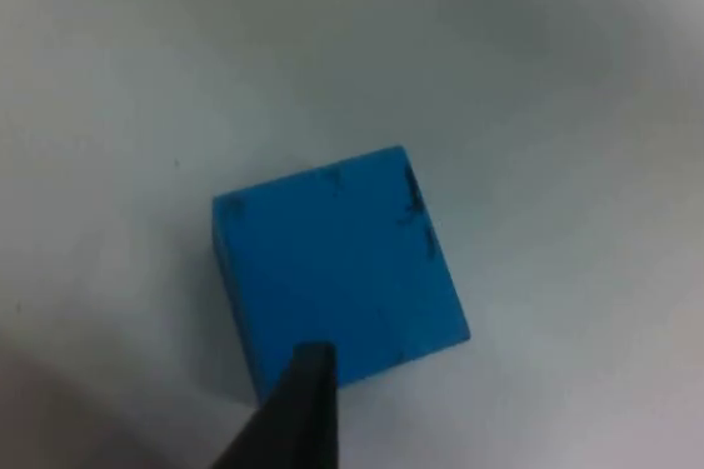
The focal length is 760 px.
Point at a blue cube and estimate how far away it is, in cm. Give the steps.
Location: (329, 250)
Edge pixels: (307, 171), (366, 375)
Apparent span = sqrt((366 - 307)^2 + (375 - 171)^2) = 212 px
True span ≈ 4.6 cm
Distance = focal length * true span / apparent span = 760 * 4.6 / 212 = 16.5 cm
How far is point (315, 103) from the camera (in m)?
0.230
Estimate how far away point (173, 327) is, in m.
0.206
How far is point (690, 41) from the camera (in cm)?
25.7
